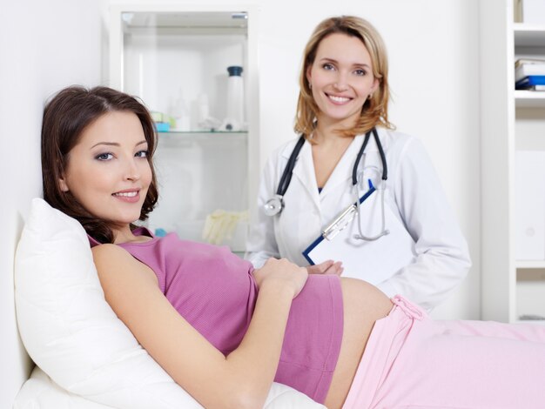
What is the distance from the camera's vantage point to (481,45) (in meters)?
2.43

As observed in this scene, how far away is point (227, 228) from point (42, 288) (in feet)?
4.71

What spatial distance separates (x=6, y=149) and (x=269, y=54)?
5.74 ft

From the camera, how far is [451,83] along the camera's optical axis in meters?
2.48

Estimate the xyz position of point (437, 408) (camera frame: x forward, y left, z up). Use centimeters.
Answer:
(109, -31, -39)

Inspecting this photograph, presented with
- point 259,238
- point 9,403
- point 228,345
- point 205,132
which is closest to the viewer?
point 9,403

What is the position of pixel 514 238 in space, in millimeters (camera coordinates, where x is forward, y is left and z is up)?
(2162, -908, -126)

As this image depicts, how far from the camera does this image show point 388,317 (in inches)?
48.7

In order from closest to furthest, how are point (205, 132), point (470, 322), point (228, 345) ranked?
point (228, 345) → point (470, 322) → point (205, 132)

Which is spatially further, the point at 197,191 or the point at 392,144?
the point at 197,191

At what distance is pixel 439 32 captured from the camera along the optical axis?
8.14 ft

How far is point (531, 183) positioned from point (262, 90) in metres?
1.16

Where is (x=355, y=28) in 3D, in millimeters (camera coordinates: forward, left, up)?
(1773, -256, 543)

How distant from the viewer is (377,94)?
1.86 meters

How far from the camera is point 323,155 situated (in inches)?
73.1

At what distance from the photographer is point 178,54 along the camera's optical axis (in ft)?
7.75

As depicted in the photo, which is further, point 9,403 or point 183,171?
point 183,171

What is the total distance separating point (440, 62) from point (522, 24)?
386 mm

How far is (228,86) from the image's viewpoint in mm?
2320

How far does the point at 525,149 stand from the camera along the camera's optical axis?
8.19 ft

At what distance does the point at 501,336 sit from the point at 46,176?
1.14 m

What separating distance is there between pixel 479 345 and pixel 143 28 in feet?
5.84

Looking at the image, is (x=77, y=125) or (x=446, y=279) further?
(x=446, y=279)
